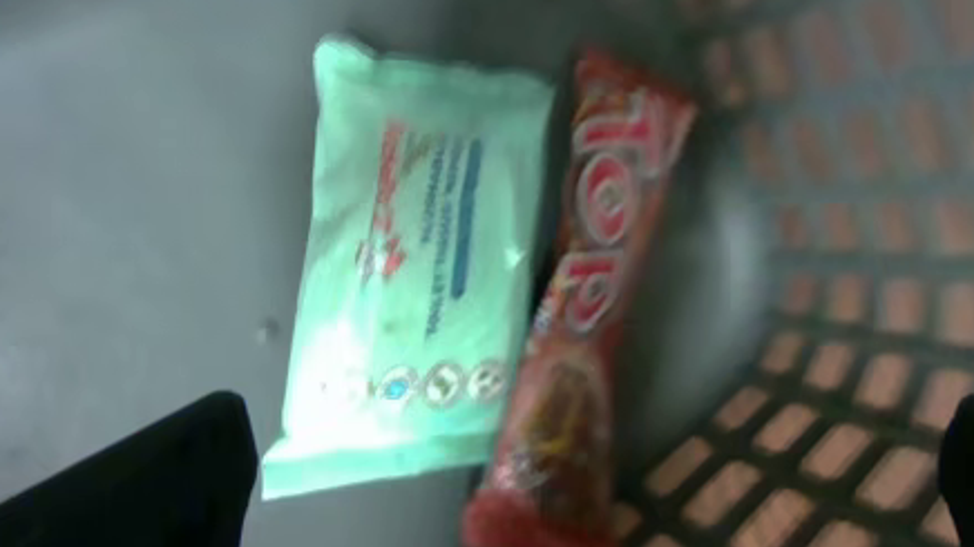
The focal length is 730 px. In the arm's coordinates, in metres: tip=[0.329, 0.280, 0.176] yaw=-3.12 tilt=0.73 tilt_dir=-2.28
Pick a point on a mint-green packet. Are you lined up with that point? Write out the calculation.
Mint-green packet: at (416, 284)
Where the gripper would land if lowered straight down: (352, 314)
Offset right in the image: about 0.018 m
Offset up in the image: about 0.009 m
Image right, in the arm's axes = (cos(yaw), sin(yaw)) = (cos(-3.12), sin(-3.12)) = (-1.000, -0.022)
Image up, in the arm's axes = (-sin(yaw), cos(yaw)) = (0.022, -1.000)
Move = offset right * image right + offset up * image up = 0.018 * (-1.000, -0.022) + 0.009 * (0.022, -1.000) = (-0.018, -0.009) m
Target = tip + move = (0.329, 0.280) + (-0.018, -0.009) = (0.311, 0.271) m
Length of the move = sqrt((-0.018)^2 + (-0.009)^2) = 0.02012 m
Lined up (within 0.02 m)? 0.02012 >= 0.02, so no
